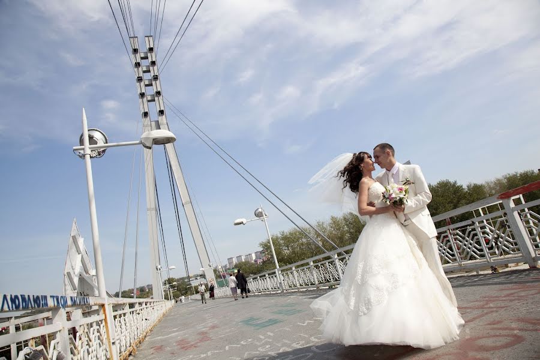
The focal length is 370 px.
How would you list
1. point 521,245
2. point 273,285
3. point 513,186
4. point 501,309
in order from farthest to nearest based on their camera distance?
1. point 513,186
2. point 273,285
3. point 521,245
4. point 501,309

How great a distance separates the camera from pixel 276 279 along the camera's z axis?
61.2 feet

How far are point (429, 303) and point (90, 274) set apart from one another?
13.7 m

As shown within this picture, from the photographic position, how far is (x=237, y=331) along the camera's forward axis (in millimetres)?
6949

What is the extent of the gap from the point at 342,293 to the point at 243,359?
157 cm

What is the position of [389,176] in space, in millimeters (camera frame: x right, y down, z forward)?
(1298, -42, 4035)

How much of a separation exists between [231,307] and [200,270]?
49.4ft

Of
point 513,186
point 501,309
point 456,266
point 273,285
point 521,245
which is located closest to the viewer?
point 501,309

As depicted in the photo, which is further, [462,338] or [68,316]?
[68,316]

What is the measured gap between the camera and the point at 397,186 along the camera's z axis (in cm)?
365

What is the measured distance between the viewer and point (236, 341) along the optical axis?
18.9 feet

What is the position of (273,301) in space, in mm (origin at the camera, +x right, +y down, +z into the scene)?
(109, 4011, 12281)

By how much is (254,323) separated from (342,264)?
14.9 ft

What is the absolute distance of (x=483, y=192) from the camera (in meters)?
45.6

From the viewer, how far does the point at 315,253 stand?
64812 mm

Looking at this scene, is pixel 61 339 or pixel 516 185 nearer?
pixel 61 339

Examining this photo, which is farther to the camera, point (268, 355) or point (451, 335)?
point (268, 355)

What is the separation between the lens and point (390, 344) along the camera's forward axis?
9.72 ft

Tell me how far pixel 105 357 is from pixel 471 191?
4865 centimetres

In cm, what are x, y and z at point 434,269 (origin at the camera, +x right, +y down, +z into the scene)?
(158, 86, 358)

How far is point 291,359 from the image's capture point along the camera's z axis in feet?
12.0

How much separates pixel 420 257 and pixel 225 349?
3.22m

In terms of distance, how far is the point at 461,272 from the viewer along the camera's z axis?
24.4 ft
